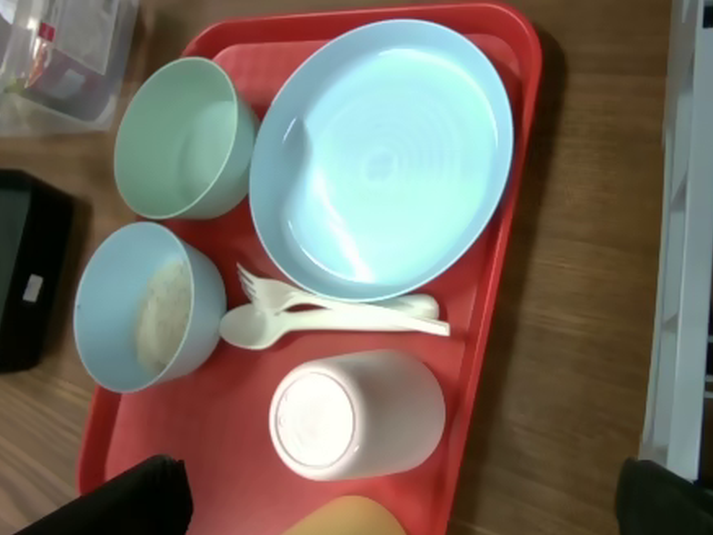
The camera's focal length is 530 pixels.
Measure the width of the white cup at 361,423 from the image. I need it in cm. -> 5.9 cm
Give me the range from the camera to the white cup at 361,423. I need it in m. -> 0.242 m
